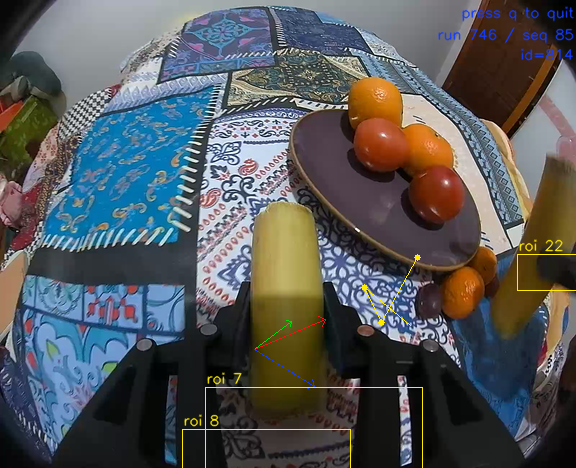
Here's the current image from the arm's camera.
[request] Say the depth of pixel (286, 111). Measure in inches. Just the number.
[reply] 7.8
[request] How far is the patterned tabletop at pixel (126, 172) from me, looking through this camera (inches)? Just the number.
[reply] 6.0
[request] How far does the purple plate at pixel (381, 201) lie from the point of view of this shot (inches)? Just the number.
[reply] 6.4
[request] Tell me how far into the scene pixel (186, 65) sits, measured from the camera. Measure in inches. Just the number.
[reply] 10.3
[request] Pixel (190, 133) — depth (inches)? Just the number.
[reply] 7.1
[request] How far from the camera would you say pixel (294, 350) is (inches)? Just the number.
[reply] 3.3
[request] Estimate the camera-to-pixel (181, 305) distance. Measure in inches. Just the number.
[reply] 4.3
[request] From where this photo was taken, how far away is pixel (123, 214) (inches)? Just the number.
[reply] 5.2
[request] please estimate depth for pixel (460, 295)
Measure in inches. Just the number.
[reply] 4.2
